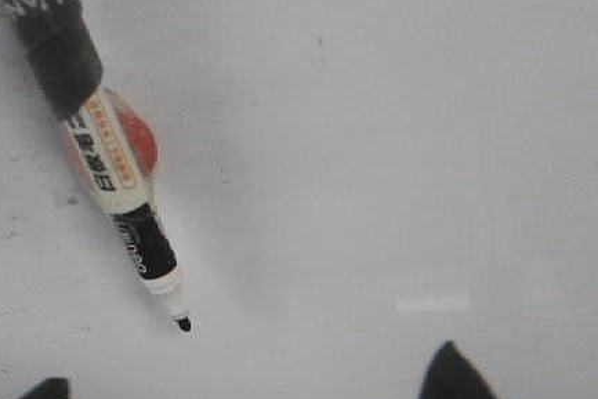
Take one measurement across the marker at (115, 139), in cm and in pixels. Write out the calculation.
True size ≈ 2.7 cm
Opposite edges: (72, 160), (147, 125)
Size in the image = √((147 - 72)² + (160 - 125)²) = 83 px
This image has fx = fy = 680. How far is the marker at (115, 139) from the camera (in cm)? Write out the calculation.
Distance from the camera = focal length · true size / size in the image = 680 · 2.7 / 83 = 22.1 cm
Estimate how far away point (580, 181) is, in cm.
25.8
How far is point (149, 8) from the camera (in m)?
0.21
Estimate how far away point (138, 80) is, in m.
0.23
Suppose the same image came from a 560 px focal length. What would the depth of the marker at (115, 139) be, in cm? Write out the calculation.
Distance from the camera = focal length · true size / size in the image = 560 · 2.7 / 83 = 18.2 cm
